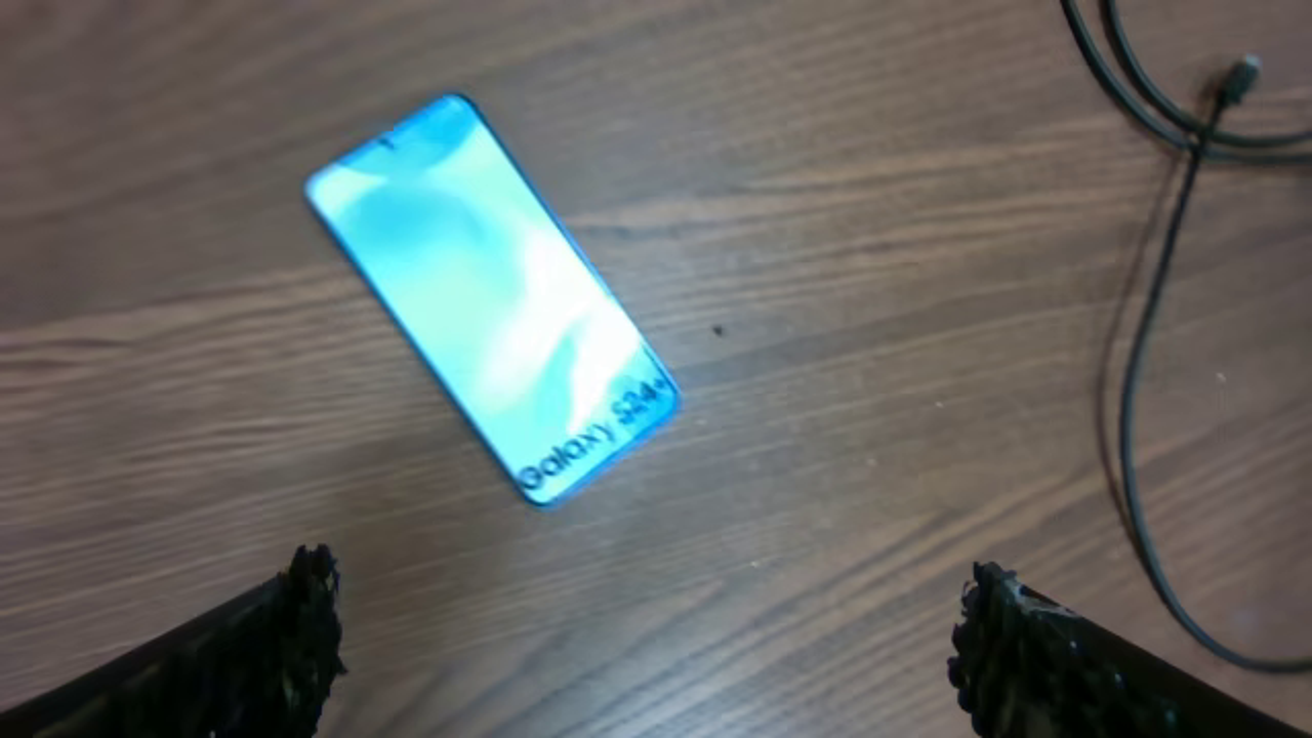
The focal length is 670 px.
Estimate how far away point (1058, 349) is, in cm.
31.7
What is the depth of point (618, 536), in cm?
27.5
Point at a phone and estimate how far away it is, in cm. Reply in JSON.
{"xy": [458, 244], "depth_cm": 26.2}
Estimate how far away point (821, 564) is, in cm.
29.0
